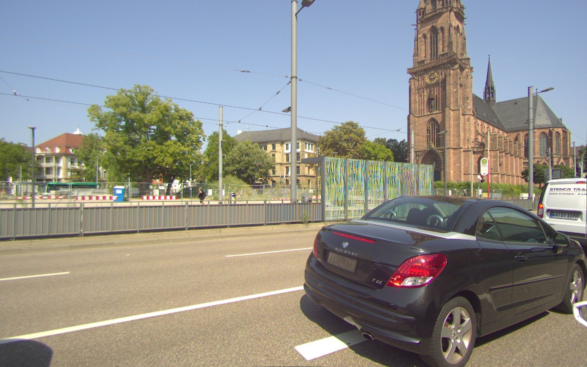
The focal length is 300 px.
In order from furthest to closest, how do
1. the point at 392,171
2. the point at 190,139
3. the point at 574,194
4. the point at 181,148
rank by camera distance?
the point at 190,139 > the point at 181,148 > the point at 392,171 > the point at 574,194

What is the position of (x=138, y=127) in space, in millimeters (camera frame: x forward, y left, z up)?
(58434, 30466, 10911)

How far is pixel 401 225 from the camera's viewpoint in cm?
295

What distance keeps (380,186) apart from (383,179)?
15.3 inches

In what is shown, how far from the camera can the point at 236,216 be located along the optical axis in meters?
10.9

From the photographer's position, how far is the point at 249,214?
11139 mm

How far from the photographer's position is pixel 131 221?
919 centimetres

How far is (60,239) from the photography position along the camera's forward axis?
8.17 meters

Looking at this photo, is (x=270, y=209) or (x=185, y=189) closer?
(x=270, y=209)

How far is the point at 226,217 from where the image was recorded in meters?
10.6

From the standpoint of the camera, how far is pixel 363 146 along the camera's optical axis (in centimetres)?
7183

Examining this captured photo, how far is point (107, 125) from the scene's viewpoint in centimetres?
5357

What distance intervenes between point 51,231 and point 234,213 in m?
5.15

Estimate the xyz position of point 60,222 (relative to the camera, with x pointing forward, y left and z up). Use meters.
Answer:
(8.31, 6.49, -0.98)

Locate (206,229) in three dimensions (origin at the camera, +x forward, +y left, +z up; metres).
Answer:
(10.15, 3.01, -1.42)

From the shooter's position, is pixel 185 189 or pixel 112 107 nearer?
pixel 112 107

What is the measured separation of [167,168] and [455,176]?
218ft

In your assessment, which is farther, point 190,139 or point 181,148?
point 190,139

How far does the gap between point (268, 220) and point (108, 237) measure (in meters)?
5.16

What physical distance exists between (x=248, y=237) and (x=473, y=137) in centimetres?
8530

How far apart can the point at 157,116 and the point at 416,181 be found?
5159 centimetres

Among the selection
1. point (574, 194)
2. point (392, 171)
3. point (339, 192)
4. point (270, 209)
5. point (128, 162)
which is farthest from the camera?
point (128, 162)

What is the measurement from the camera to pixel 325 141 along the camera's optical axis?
7949 cm
